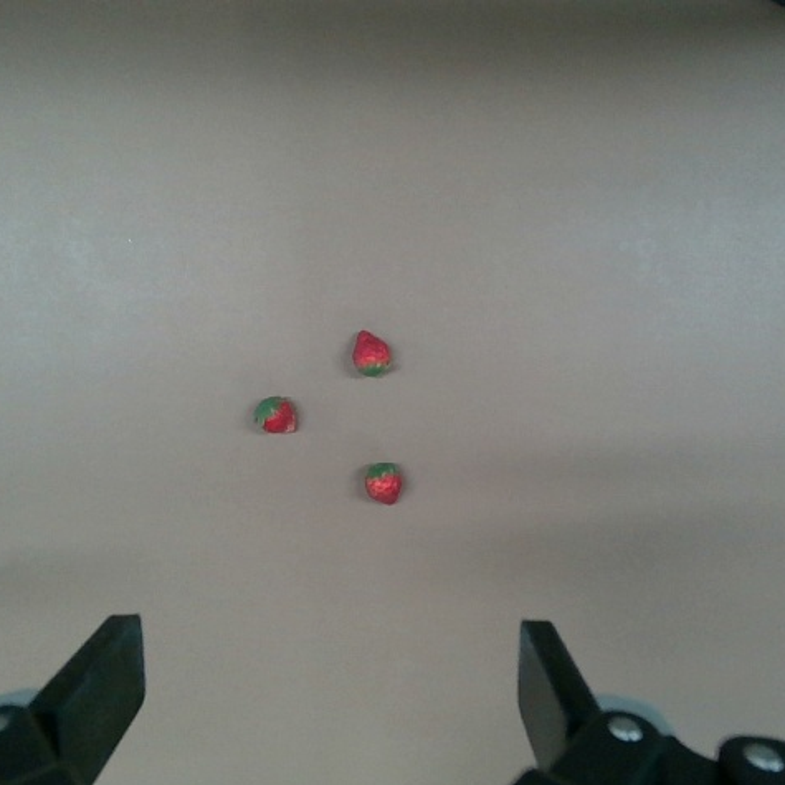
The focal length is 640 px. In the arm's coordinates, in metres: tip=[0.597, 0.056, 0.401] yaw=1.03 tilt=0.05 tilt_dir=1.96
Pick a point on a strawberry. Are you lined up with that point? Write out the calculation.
Strawberry: pixel (273, 413)
Where the gripper would land: (348, 434)
Gap right in the image ≈ -0.062 m
Gap up in the image ≈ 0.022 m
Image right, in the arm's axes = (cos(yaw), sin(yaw)) = (cos(1.03), sin(1.03)) = (0.515, 0.857)
Image up, in the arm's axes = (-sin(yaw), cos(yaw)) = (-0.857, 0.515)
Move = gap right × image right + gap up × image up = -0.062 × (0.515, 0.857) + 0.022 × (-0.857, 0.515) = (-0.051, -0.042) m
New position = tip + move = (0.597, 0.056) + (-0.051, -0.042) = (0.546, 0.014) m
Distance to move = √((-0.051)² + (-0.042)²) = 0.066 m
Lined up (within 0.02 m)? 0.066 ≥ 0.02, so no
